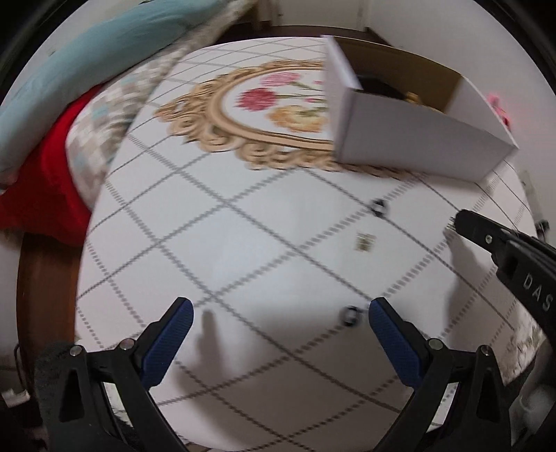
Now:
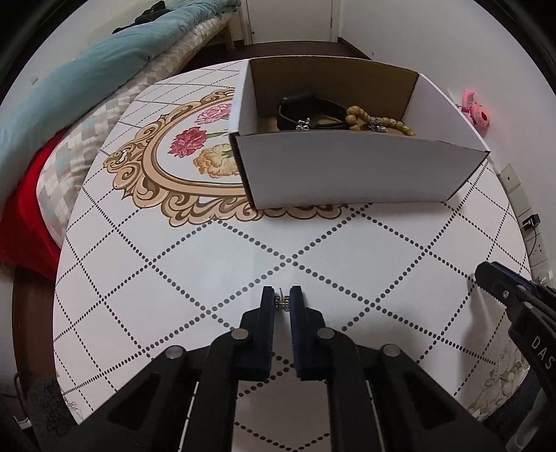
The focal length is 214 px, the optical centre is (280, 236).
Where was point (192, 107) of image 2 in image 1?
[254, 71]
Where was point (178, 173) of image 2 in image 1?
[253, 124]
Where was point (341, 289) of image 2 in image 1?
[413, 239]
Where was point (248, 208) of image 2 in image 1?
[330, 161]
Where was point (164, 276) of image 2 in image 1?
[244, 216]
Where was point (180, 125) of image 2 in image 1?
[243, 84]
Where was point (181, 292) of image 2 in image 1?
[266, 231]
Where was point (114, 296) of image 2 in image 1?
[175, 239]
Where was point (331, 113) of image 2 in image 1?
[390, 95]
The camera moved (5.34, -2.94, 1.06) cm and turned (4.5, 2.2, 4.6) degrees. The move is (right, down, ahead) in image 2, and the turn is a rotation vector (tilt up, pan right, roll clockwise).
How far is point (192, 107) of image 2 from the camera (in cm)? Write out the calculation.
Match in image 1: (254, 71)
Lens distortion: too large to triangulate
Depth ≈ 22.4 cm
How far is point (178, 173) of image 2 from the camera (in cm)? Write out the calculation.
Match in image 1: (253, 124)
Lens distortion: too large to triangulate
Depth ≈ 17.6 cm
